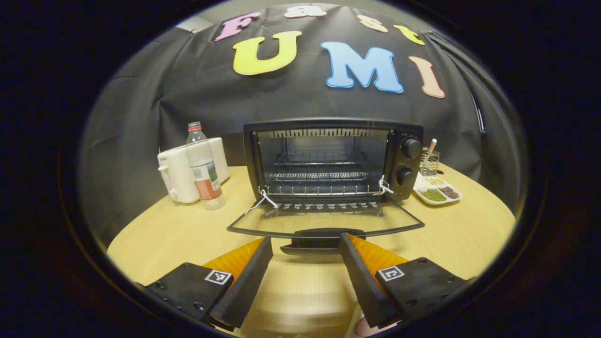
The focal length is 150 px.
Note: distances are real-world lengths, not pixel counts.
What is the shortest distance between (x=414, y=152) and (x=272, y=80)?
57.9 cm

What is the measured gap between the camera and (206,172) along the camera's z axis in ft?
0.967

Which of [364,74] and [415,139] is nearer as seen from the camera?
[415,139]

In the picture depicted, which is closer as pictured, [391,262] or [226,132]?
[391,262]

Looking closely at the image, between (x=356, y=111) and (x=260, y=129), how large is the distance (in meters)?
0.446

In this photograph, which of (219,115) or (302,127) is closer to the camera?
(302,127)

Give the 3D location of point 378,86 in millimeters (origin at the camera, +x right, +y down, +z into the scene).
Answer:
(333, -413, 477)

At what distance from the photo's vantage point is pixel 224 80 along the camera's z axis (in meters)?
0.496

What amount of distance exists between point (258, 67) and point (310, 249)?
0.716 m

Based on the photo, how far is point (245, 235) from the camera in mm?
246

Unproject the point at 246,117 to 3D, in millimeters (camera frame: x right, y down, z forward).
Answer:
(-226, -259, 566)

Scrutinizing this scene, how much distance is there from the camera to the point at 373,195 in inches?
11.26

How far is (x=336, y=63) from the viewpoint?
1.518ft

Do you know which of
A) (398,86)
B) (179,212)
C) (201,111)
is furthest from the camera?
(201,111)

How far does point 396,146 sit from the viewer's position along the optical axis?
237mm

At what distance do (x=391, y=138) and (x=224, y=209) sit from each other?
41.5 centimetres

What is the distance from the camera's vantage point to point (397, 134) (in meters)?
0.226

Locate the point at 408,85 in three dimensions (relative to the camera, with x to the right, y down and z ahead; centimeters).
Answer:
(50.5, -46.1, 44.7)

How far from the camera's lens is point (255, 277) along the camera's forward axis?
0.081 meters

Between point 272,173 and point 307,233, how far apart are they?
243 mm

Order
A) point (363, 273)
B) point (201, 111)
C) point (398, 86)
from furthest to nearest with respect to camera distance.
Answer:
point (201, 111) → point (398, 86) → point (363, 273)

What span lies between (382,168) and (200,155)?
39.1 centimetres

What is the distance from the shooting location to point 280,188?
1.152 feet
